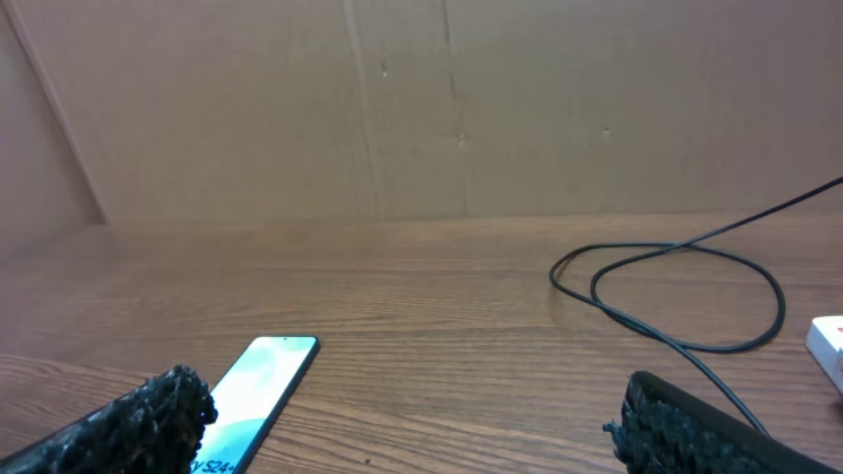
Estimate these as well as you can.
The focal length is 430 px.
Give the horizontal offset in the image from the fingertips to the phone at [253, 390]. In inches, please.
Roughly 5.7 inches to the left.
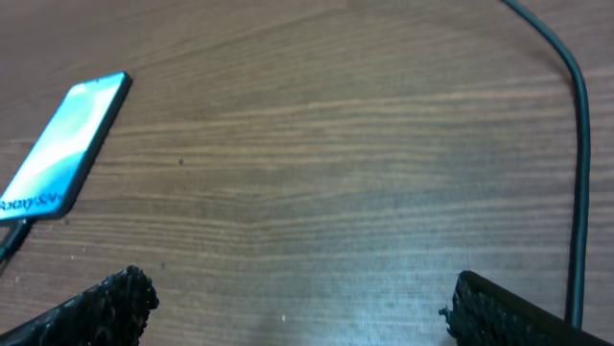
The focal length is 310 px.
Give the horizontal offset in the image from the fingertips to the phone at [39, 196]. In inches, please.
Roughly 8.2 inches to the left.
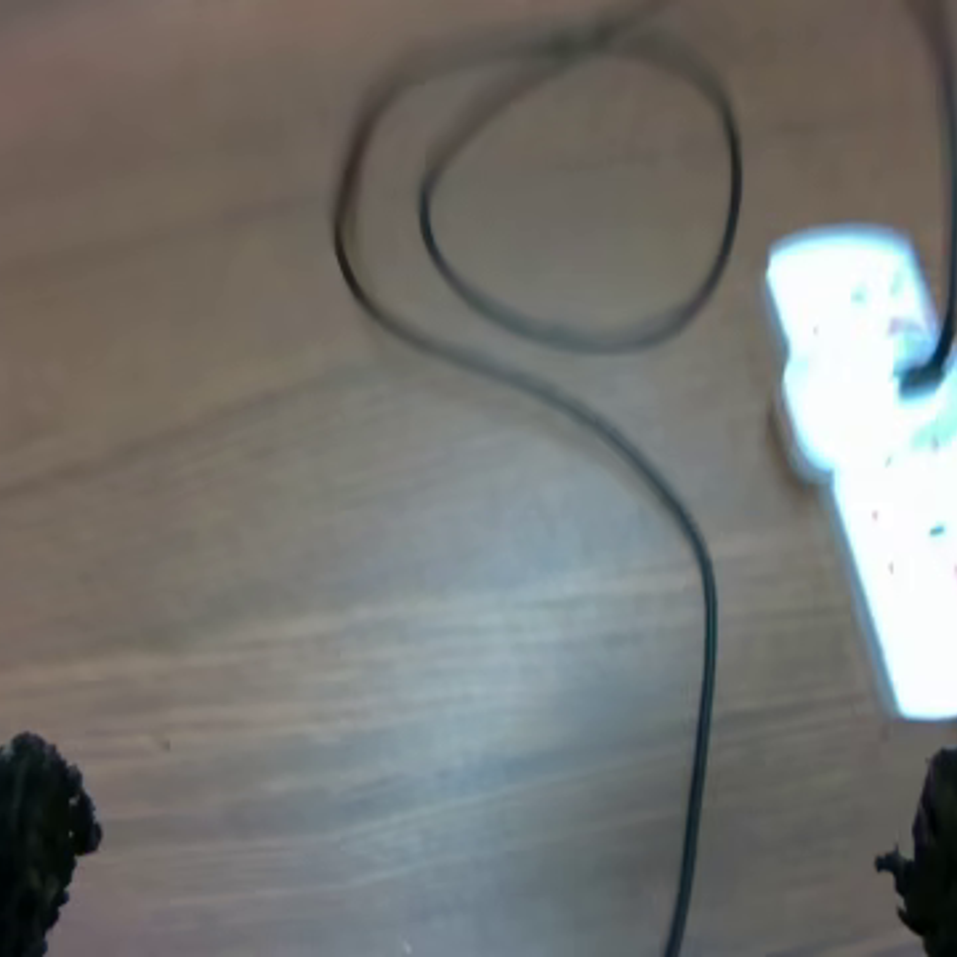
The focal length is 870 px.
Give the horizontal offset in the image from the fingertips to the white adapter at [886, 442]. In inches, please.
Roughly 6.0 inches to the right.
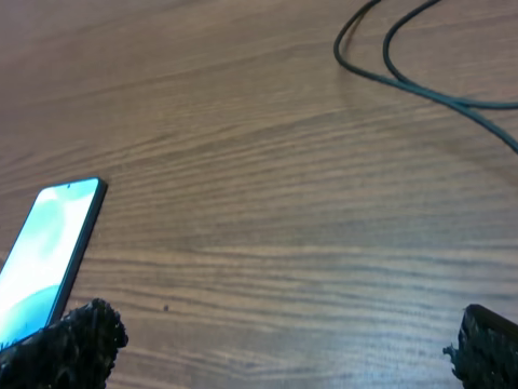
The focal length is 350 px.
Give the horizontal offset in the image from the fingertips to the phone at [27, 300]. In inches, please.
Roughly 8.0 inches to the left.
